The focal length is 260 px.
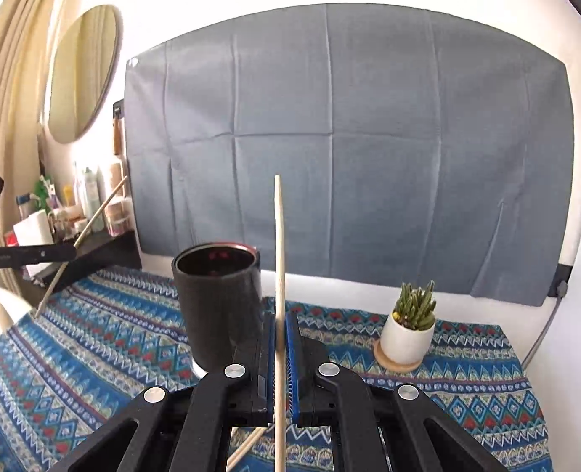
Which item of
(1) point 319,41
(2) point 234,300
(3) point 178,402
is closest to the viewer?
(3) point 178,402

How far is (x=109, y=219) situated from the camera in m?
0.645

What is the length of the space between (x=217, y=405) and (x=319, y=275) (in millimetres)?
517

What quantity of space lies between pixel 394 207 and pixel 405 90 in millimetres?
229

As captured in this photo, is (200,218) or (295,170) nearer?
(295,170)

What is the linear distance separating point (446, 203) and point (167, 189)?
0.651 meters

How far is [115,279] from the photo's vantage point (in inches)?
21.37

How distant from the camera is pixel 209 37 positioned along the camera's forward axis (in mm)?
455

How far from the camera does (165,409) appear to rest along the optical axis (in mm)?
55

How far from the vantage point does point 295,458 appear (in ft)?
0.646

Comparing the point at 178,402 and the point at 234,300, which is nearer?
the point at 178,402

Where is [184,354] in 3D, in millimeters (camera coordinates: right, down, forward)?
(-161, 179, 341)

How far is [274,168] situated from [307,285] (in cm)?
26.3

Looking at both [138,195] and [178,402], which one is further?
[138,195]

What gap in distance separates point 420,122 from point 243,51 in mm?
387

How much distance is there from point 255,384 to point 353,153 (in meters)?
0.459

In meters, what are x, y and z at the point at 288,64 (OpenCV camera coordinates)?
(0.001, -0.347, 0.439)

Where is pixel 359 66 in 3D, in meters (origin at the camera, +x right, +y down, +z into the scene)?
(0.136, -0.325, 0.405)

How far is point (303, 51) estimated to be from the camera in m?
0.422

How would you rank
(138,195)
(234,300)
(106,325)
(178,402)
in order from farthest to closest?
(138,195), (106,325), (234,300), (178,402)

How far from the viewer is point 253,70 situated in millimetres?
462

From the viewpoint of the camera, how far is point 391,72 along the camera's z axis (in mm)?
390

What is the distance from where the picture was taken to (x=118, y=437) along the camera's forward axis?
0.041 meters
